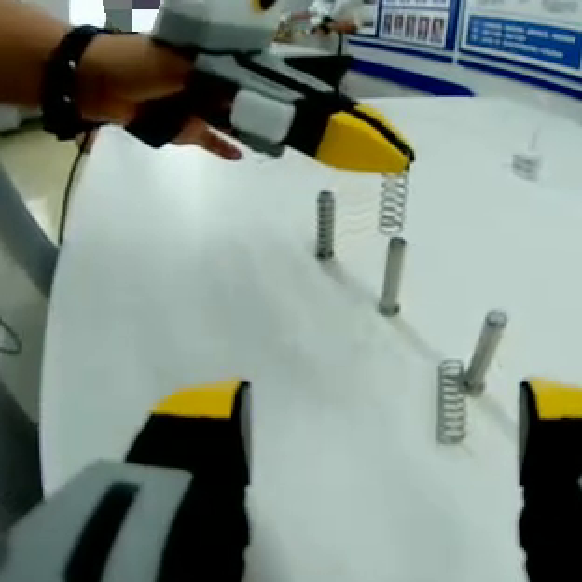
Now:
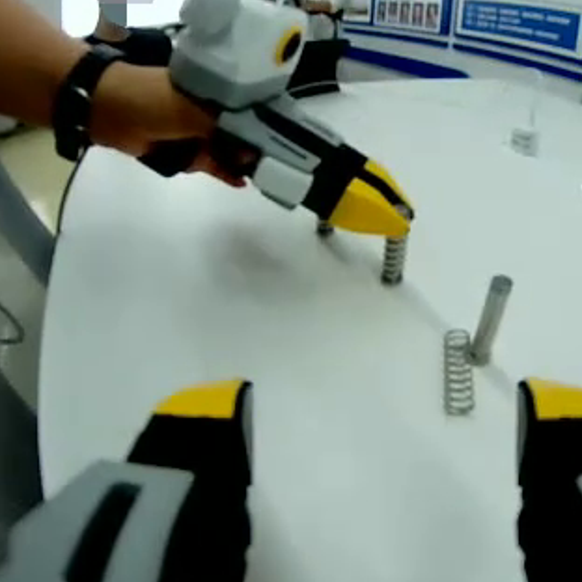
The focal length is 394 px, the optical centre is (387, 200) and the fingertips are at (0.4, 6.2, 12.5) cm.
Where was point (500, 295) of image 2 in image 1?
[495, 329]
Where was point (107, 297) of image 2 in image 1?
[108, 306]
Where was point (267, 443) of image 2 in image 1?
[265, 447]
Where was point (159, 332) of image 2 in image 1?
[160, 346]
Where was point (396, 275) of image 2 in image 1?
[393, 305]
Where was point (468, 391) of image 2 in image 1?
[461, 420]
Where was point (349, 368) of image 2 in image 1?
[345, 393]
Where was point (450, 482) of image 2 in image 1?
[441, 506]
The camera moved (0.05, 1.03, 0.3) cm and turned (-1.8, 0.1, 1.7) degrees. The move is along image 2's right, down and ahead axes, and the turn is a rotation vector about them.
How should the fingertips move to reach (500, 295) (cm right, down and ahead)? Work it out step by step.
In image 1: (495, 329)
Lens distortion: too large to triangulate
Depth by eye ~ 18.6 cm
Right of the camera ~ 5.7 cm
Down from the camera ~ 4.7 cm
From the fingertips = (right, down, depth) - fingertips = (5.7, 4.7, 18.6) - (0.4, 6.2, 12.5) = (5.3, -1.5, 6.1) cm
Between the fingers? no
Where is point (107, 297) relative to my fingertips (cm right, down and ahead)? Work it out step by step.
In image 1: (108, 306)
Lens distortion: too large to triangulate
Depth by eye ~ 21.7 cm
Right of the camera ~ -19.4 cm
Down from the camera ~ 6.7 cm
From the fingertips = (right, down, depth) - fingertips = (-19.4, 6.7, 21.7) - (0.4, 6.2, 12.5) = (-19.8, 0.5, 9.2) cm
Between the fingers? no
